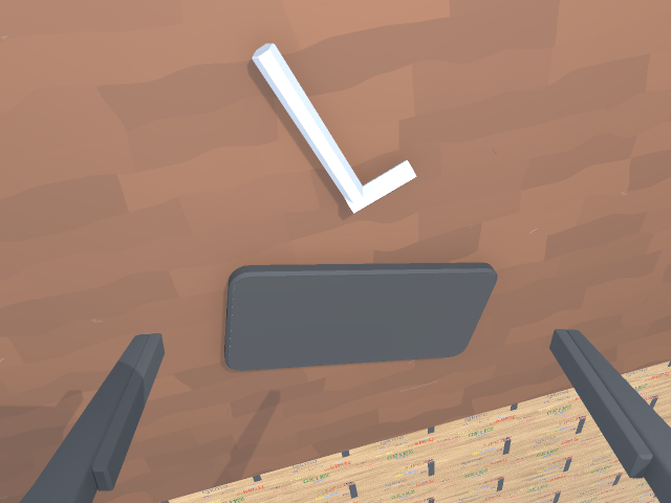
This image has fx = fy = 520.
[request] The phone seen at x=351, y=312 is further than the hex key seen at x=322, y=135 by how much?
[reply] 6.5 cm
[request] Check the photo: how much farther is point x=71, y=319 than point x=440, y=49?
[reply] 4.0 cm
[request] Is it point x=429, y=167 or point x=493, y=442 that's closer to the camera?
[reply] point x=429, y=167
